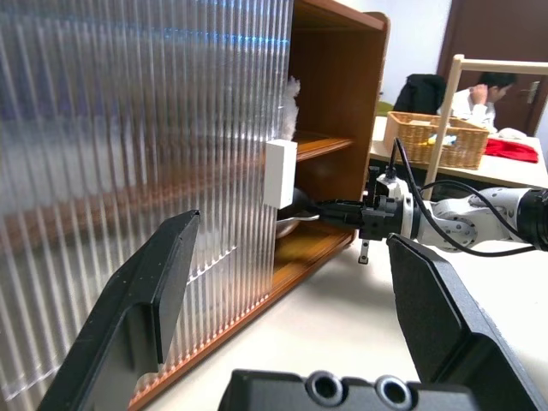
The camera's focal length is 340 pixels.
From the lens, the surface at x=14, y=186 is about 5.9 in away.
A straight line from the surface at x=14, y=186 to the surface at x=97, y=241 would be 2.0 in long.
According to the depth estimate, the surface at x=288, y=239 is 19.3 in from the camera.
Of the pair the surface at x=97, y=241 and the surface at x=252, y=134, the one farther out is the surface at x=252, y=134.
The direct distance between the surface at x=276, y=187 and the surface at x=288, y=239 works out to 8.4 in.
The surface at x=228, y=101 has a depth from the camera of 9.4 in.
